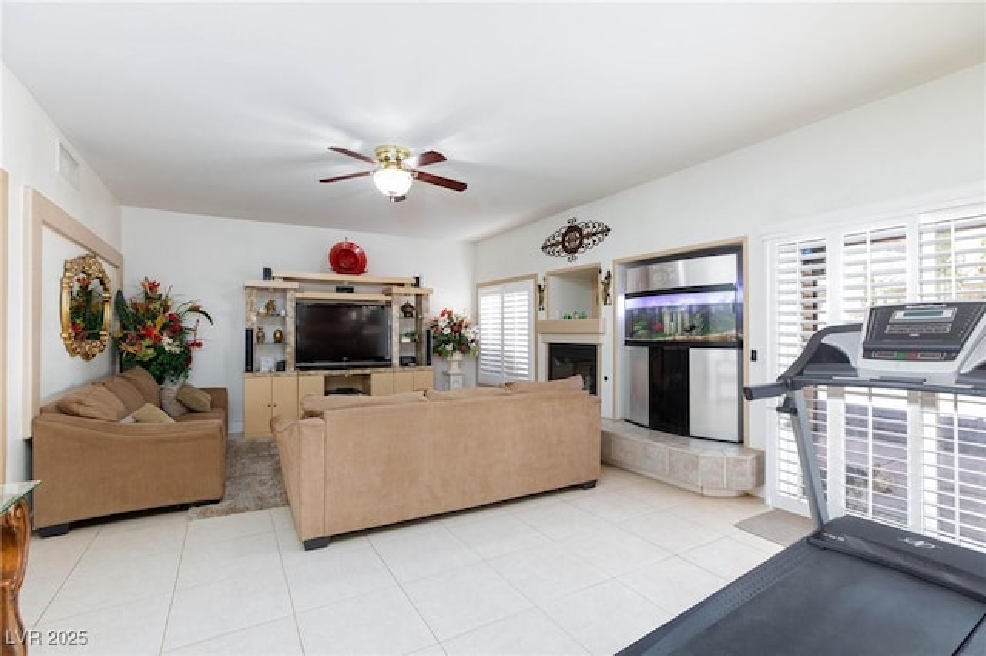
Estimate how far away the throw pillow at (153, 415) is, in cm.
362.9
